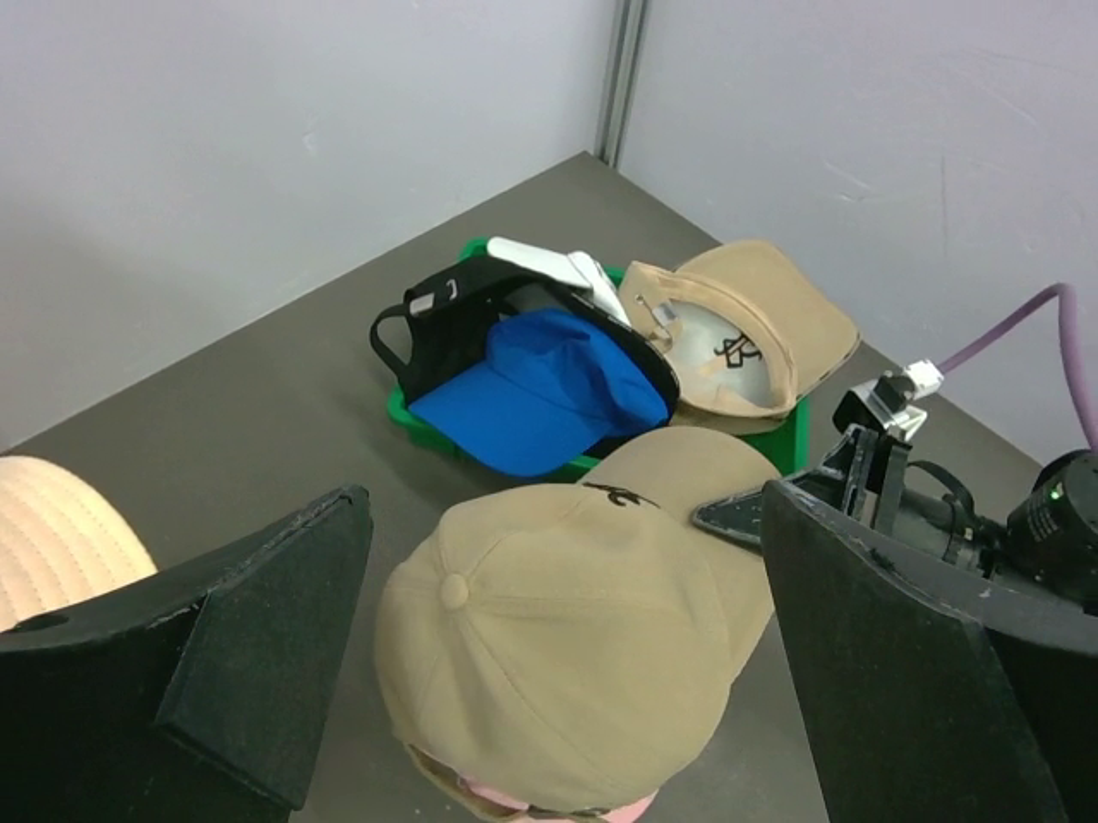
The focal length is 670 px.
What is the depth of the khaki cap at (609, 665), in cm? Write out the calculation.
Physical size ≈ 15.5 cm
Edges: (542, 486), (656, 789)
Size in the image = sqrt((656 - 542)^2 + (789 - 486)^2) = 324 px
Depth = focal length * physical size / size in the image = 670 * 15.5 / 324 = 32.1 cm
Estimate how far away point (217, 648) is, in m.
0.086
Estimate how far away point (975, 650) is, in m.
0.070
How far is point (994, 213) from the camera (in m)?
0.633
